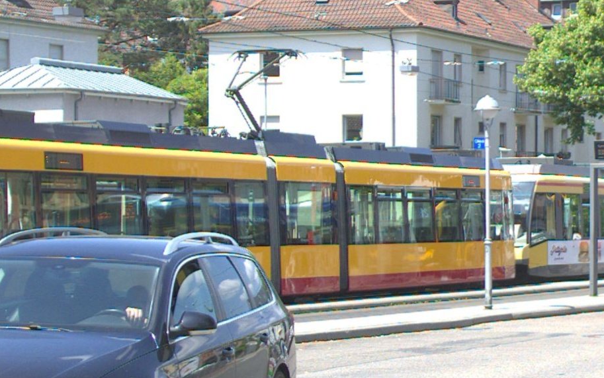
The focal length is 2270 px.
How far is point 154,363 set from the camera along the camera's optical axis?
1205cm

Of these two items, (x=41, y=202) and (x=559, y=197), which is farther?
(x=559, y=197)

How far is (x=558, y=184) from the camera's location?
60338mm

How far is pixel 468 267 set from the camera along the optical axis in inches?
2090

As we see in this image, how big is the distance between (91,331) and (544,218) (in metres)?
49.6

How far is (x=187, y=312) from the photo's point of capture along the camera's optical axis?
13.3 meters

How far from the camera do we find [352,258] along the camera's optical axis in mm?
46681

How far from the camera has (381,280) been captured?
48135mm

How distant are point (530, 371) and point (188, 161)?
1702cm

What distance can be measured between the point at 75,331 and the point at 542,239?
48254 millimetres

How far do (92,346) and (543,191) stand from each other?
5005cm

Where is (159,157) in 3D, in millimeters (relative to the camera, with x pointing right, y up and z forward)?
(-2454, 528, 39078)

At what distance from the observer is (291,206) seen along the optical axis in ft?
145

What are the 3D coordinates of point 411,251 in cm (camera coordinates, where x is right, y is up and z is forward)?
(239, -137, 4973)

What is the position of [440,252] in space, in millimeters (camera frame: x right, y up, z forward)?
(3143, -1428, 51388)

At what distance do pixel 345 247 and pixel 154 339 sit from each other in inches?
1341

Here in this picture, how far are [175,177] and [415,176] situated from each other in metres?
7.38

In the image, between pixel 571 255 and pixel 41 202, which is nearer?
pixel 41 202

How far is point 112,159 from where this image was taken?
123ft

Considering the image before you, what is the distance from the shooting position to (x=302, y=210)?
44.5 meters
